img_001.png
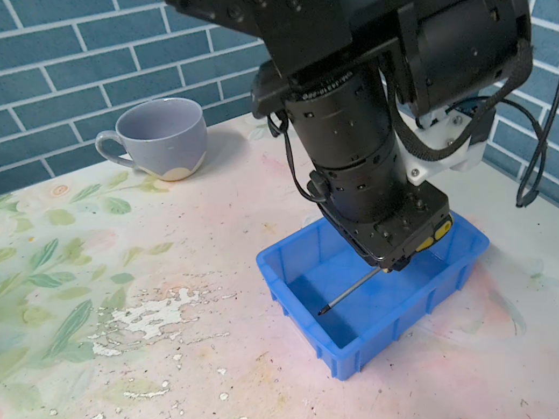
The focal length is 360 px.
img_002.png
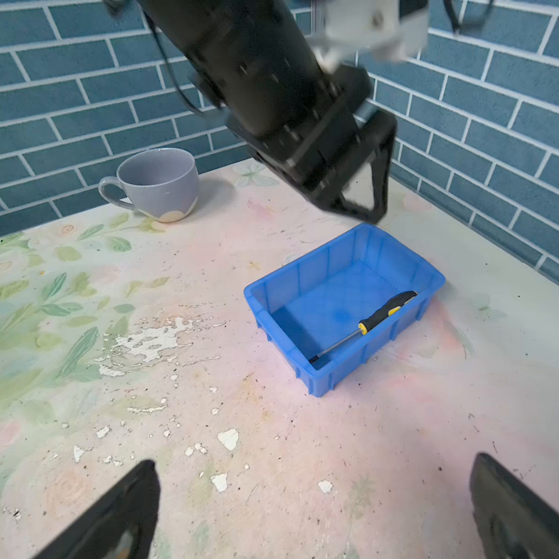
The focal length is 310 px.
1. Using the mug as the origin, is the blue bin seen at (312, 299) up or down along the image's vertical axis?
Down
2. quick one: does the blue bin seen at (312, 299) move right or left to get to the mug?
Left
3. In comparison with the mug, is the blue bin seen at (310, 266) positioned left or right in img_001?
Right
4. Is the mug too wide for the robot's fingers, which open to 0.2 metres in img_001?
No
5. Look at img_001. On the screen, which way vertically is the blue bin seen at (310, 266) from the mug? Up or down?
Down
